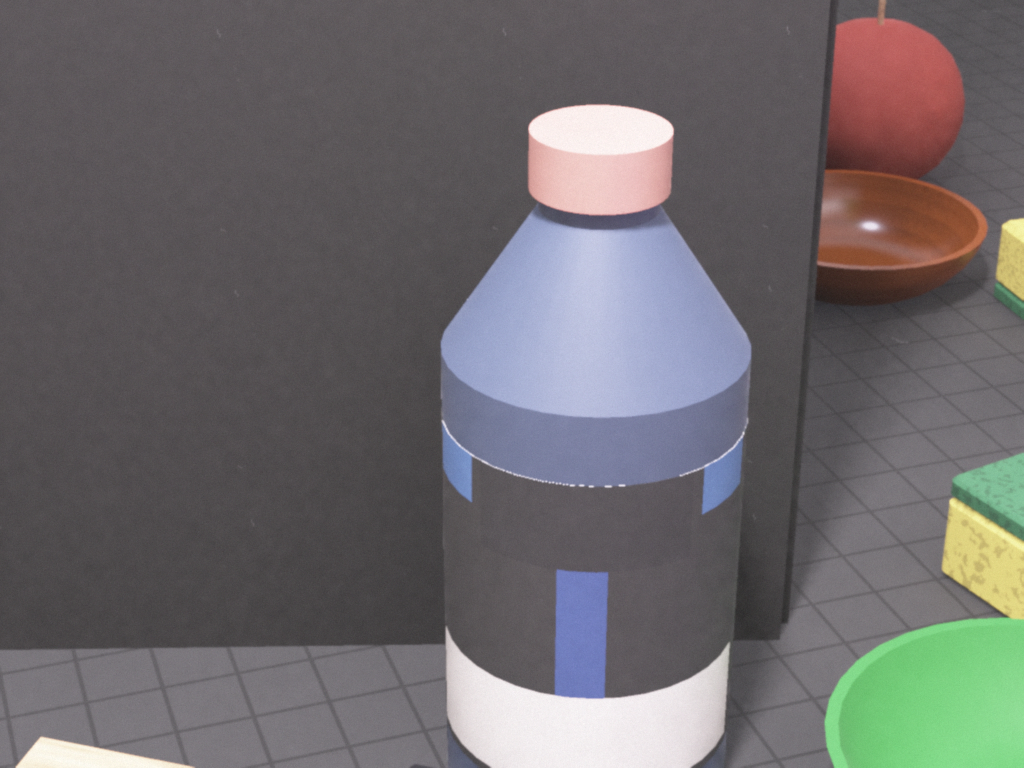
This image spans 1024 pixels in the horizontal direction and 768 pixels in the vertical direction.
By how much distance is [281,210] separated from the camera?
0.46 m

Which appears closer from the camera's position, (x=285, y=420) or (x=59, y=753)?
(x=59, y=753)

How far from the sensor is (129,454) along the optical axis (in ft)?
1.61

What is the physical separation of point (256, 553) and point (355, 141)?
0.385 ft

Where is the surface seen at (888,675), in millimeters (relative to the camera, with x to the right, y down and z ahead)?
(92, 71, 474)

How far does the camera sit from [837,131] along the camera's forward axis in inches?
30.79

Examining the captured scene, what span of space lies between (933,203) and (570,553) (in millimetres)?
382

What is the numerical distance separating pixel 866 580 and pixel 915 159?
286 millimetres

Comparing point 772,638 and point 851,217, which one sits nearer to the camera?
point 772,638

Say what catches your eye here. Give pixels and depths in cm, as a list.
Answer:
- bottle (592, 472): 40.2 cm

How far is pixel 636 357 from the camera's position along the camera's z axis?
398mm

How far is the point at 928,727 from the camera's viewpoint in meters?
0.47

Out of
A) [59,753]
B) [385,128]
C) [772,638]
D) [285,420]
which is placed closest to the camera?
[59,753]

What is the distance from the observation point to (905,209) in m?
0.75

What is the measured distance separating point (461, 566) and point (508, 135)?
0.10m

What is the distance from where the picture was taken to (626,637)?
0.42m

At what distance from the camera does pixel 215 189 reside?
460 millimetres

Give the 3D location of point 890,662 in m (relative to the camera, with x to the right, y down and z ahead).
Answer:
(0.093, 0.068, 0.475)
